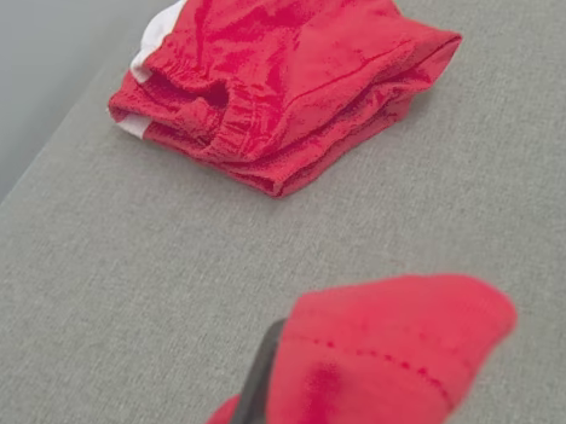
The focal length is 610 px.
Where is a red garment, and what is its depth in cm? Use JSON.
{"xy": [281, 67], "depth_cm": 35.1}
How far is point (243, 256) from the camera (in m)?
0.330
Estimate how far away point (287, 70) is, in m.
0.343
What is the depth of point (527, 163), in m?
0.346
